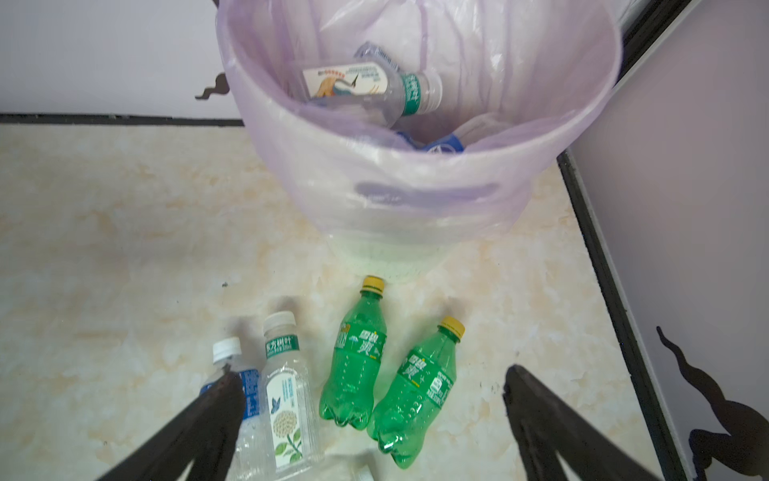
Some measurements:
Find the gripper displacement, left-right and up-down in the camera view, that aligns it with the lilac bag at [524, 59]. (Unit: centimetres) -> It needs 14.8 cm right and 10.7 cm up.
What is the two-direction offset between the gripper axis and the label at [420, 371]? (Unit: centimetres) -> Move the gripper 5.7 cm right and 18.7 cm down.
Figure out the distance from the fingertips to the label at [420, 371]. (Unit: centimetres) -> Approximately 24.2 cm.
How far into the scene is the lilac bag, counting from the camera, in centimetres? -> Depth: 25.7 cm.
